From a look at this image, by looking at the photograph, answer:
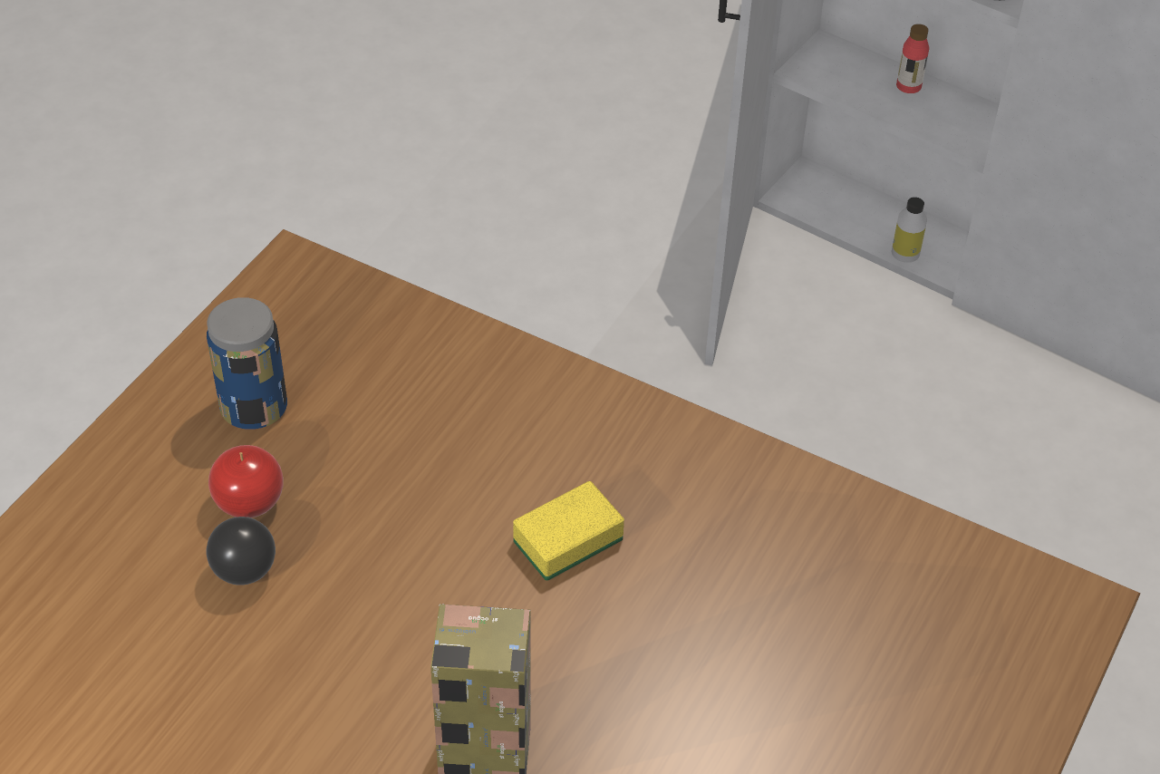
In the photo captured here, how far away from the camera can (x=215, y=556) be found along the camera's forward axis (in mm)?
1817

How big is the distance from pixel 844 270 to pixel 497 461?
5.243 feet

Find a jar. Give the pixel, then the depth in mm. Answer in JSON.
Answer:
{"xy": [246, 362], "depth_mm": 1909}

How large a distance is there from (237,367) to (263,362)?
0.086 feet

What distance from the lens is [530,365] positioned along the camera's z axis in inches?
81.16

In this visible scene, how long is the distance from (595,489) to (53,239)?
6.123ft

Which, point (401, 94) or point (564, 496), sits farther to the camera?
point (401, 94)

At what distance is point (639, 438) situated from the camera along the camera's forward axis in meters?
1.995

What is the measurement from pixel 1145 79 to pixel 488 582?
1.511m

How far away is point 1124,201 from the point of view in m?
3.010

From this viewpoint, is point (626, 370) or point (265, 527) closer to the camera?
point (265, 527)

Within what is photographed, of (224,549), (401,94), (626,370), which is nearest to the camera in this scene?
(224,549)

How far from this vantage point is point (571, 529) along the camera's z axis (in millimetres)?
1868

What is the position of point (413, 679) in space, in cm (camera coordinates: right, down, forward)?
(-15.8, 27.7, 178.8)

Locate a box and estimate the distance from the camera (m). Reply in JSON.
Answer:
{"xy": [481, 690], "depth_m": 1.589}

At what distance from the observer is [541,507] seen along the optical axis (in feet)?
6.185

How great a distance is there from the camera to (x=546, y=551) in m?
1.849

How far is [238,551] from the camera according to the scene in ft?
5.940

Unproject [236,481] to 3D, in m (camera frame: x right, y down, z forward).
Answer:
(-0.340, 0.094, 1.864)
